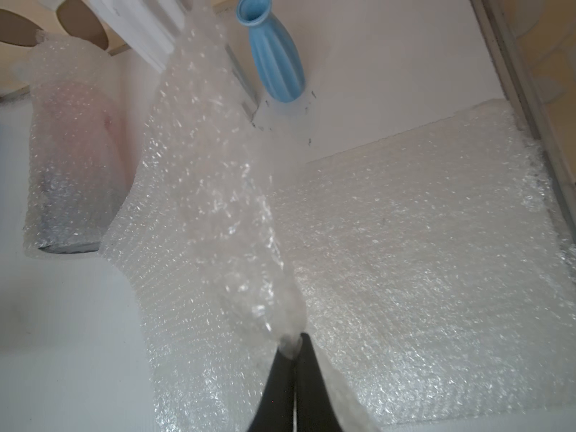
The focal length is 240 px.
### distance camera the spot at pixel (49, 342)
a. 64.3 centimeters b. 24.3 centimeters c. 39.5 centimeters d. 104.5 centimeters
c

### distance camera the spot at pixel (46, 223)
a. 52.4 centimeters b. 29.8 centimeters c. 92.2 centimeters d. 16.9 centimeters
b

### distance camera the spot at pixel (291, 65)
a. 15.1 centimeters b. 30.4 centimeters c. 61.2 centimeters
b

